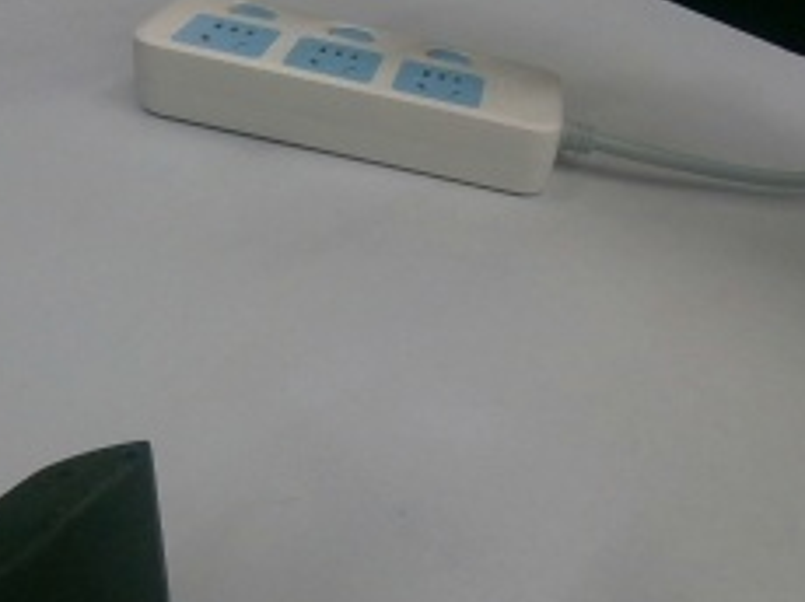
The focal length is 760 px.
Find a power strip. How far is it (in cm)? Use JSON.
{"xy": [341, 89], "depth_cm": 28.1}
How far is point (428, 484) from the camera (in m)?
0.190
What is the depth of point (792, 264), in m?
0.308
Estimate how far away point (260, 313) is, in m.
0.226
